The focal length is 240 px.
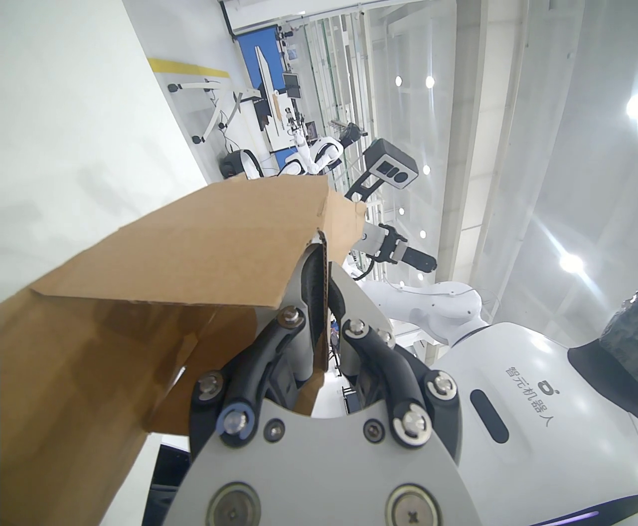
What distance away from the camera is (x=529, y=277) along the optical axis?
4.273m

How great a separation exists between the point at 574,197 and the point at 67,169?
16.508ft

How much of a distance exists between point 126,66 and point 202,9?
13.772ft

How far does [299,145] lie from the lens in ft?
7.203

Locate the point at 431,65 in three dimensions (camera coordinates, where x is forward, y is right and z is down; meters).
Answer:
(4.136, 1.925, -3.619)

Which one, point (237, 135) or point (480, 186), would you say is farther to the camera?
point (480, 186)

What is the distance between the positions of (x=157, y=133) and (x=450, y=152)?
5.517m

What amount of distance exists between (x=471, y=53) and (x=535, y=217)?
114.76 inches

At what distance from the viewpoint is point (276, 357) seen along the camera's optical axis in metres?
0.081

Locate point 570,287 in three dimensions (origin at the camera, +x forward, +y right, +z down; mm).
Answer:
(3624, 3991, 404)

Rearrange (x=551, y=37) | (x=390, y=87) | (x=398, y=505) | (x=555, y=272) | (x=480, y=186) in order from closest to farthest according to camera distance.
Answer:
(x=398, y=505) < (x=551, y=37) < (x=555, y=272) < (x=480, y=186) < (x=390, y=87)

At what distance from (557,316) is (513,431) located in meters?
5.355

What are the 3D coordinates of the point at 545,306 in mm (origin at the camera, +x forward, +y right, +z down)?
(4105, 3972, 783)

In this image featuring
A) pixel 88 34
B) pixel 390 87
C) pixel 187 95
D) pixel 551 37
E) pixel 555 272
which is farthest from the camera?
pixel 390 87

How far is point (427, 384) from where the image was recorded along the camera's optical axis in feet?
0.227

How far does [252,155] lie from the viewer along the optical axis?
92.82 inches

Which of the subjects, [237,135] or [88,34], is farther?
[237,135]

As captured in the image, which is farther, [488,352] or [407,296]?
[407,296]

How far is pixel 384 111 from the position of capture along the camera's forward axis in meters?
5.537

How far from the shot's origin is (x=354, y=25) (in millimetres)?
4492

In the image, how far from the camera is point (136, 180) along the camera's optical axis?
32.6cm

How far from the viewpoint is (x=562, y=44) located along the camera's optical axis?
2660 mm

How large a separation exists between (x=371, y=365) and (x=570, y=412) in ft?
1.214
